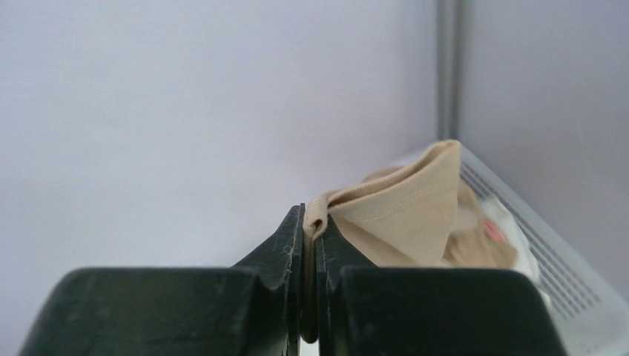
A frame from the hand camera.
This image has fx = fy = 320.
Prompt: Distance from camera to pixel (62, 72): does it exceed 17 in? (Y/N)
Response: N

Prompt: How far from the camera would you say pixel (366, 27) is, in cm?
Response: 37.6 cm

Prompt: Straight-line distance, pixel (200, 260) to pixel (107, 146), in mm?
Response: 293 mm

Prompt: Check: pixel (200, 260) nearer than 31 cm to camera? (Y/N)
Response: N

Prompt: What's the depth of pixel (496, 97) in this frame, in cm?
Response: 39.5 cm

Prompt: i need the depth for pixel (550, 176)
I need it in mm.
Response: 377 mm

